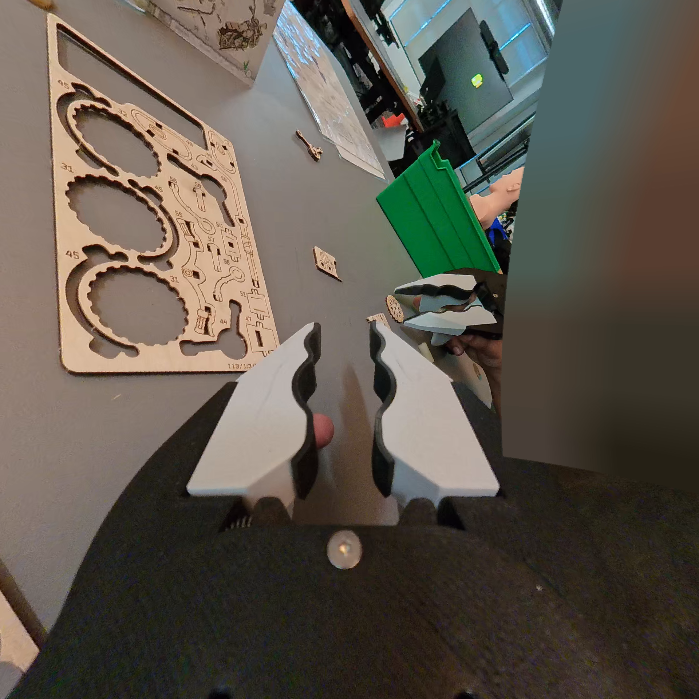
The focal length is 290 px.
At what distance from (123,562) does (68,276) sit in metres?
0.094

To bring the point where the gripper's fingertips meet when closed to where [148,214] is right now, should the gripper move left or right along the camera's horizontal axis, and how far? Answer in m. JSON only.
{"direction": "left", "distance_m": 0.092}

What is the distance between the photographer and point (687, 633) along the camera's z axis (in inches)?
5.54

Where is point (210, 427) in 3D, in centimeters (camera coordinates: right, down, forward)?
(-3.7, 2.1, 7.7)

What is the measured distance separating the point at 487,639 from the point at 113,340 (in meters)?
0.126

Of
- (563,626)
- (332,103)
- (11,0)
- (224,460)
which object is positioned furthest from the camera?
(332,103)

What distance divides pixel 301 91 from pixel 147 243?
0.348m

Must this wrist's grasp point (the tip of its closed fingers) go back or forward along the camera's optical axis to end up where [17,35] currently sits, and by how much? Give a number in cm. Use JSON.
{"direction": "back", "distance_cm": 3.5}

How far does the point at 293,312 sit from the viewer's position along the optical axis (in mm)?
190

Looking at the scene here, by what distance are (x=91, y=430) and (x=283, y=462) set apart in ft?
0.226

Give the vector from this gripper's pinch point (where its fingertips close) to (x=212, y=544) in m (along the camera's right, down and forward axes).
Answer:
(-0.024, 0.048, -0.102)

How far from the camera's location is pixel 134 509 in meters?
0.059

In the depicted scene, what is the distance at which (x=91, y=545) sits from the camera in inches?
2.13

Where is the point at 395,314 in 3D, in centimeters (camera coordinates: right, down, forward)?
(5.1, -3.9, 32.5)

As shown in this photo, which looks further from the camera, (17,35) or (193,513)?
(17,35)

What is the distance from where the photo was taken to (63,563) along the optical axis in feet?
0.252

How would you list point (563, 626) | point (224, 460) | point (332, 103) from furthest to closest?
point (332, 103) > point (224, 460) > point (563, 626)

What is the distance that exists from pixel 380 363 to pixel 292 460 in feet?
0.151

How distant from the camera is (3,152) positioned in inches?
3.89

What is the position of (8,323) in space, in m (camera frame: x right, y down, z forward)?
(-0.099, -0.008, 0.085)

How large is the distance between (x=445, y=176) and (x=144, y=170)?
372 mm

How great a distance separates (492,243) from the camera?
160.6 centimetres

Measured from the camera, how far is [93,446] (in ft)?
0.297

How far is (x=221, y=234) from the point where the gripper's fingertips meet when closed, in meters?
0.087

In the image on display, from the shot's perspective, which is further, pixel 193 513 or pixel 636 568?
pixel 636 568

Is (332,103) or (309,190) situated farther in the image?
(332,103)

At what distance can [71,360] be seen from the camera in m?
0.090
